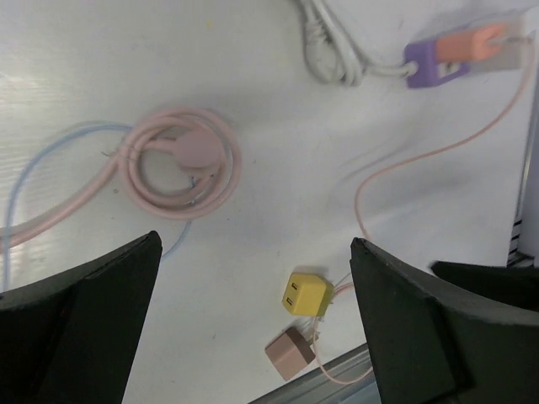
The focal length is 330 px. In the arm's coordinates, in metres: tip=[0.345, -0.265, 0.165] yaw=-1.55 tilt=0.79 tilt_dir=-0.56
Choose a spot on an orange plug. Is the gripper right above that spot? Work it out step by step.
Orange plug: pixel (472, 42)
Spot straight below the gripper: (173, 185)
Offset right in the picture ≈ 0.273 m
Offset up in the picture ≈ 0.129 m
Picture right, in the arm's axes = (cos(yaw), sin(yaw)) = (cos(-1.55), sin(-1.55)) = (0.021, -1.000)
Picture up, in the arm's axes = (-sin(yaw), cos(yaw)) = (1.000, 0.021)
Move = offset right × picture right + offset up × picture up = 0.273 × (0.021, -1.000) + 0.129 × (1.000, 0.021) = (0.135, -0.270) m
Target = tip + move = (0.345, -0.265) + (0.135, -0.270) = (0.480, -0.535) m
Distance to move = √(0.135² + (-0.270)²) = 0.302 m
Lined up (within 0.02 m)? 0.302 ≥ 0.02, so no
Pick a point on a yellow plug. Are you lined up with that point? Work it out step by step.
Yellow plug: pixel (305, 295)
Spot straight below the gripper: (173, 185)
Offset right in the picture ≈ 0.125 m
Offset up in the picture ≈ -0.127 m
Picture right, in the arm's axes = (cos(yaw), sin(yaw)) = (cos(-1.55), sin(-1.55)) = (0.021, -1.000)
Picture up, in the arm's axes = (-sin(yaw), cos(yaw)) = (1.000, 0.021)
Move = offset right × picture right + offset up × picture up = 0.125 × (0.021, -1.000) + (-0.127) × (1.000, 0.021) = (-0.124, -0.128) m
Target = tip + move = (0.345, -0.265) + (-0.124, -0.128) = (0.221, -0.393) m
Distance to move = √((-0.124)² + (-0.128)²) = 0.178 m
Lined up (within 0.02 m)? 0.178 ≥ 0.02, so no
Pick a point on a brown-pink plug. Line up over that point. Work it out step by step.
Brown-pink plug: pixel (290, 352)
Spot straight below the gripper: (173, 185)
Offset right in the picture ≈ 0.110 m
Offset up in the picture ≈ -0.193 m
Picture right, in the arm's axes = (cos(yaw), sin(yaw)) = (cos(-1.55), sin(-1.55)) = (0.021, -1.000)
Picture up, in the arm's axes = (-sin(yaw), cos(yaw)) = (1.000, 0.021)
Move = offset right × picture right + offset up × picture up = 0.110 × (0.021, -1.000) + (-0.193) × (1.000, 0.021) = (-0.191, -0.114) m
Target = tip + move = (0.345, -0.265) + (-0.191, -0.114) = (0.154, -0.379) m
Distance to move = √((-0.191)² + (-0.114)²) = 0.222 m
Lined up already (within 0.02 m)? 0.222 ≥ 0.02, so no
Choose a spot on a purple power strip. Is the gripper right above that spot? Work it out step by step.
Purple power strip: pixel (431, 64)
Spot straight below the gripper: (173, 185)
Offset right in the picture ≈ 0.267 m
Offset up in the picture ≈ 0.114 m
Picture right, in the arm's axes = (cos(yaw), sin(yaw)) = (cos(-1.55), sin(-1.55)) = (0.021, -1.000)
Picture up, in the arm's axes = (-sin(yaw), cos(yaw)) = (1.000, 0.021)
Move = offset right × picture right + offset up × picture up = 0.267 × (0.021, -1.000) + 0.114 × (1.000, 0.021) = (0.120, -0.265) m
Target = tip + move = (0.345, -0.265) + (0.120, -0.265) = (0.465, -0.530) m
Distance to move = √(0.120² + (-0.265)²) = 0.291 m
Lined up (within 0.02 m)? 0.291 ≥ 0.02, so no
